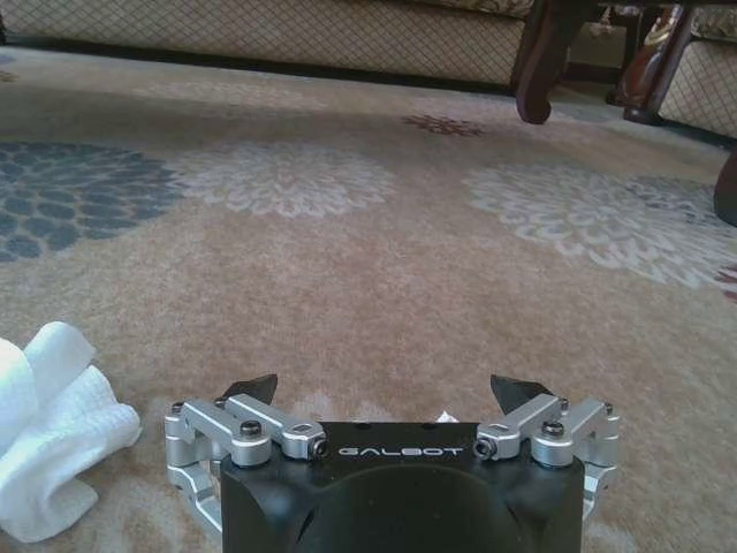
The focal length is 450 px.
**Question:** Please compute the straight-line distance between the white wad @ (x=52, y=426) and the spot at (x=69, y=419).
**Answer:** Approximately 0.9 cm.

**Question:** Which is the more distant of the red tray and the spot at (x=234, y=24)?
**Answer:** This photo doesn't show any red tray.

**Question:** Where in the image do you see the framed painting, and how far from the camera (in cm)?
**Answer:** I don't see a framed painting.

**Question:** Please report the distance between the lens and the spot at (x=333, y=110).
**Answer:** 111.8 cm.

